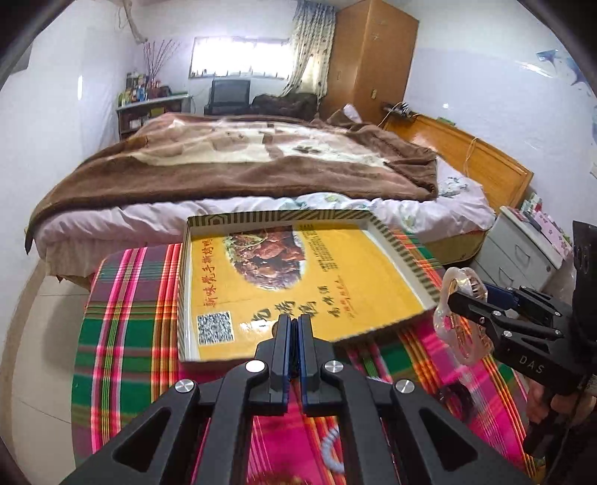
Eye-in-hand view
What's the range from the camera to the point at (367, 111)? A rough figure will do.
Answer: About 1.7 meters.
Work out how far the point at (318, 294) is from the camera's viewpoint. A rough figure will do.
Answer: Roughly 0.3 meters.
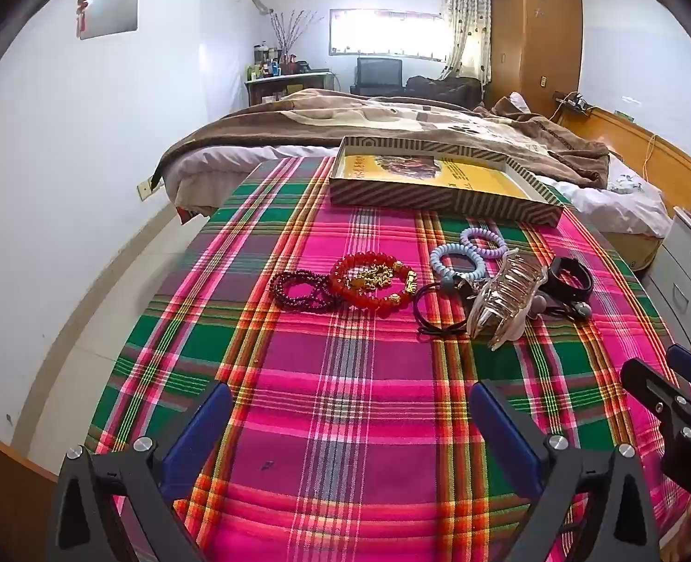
What's the range from the camera to the point at (519, 514)? A rough figure will do.
Answer: About 0.1 meters.
Work out how far the point at (215, 183) is from the camera's viewpoint. A rough figure will do.
Answer: Roughly 0.7 meters.
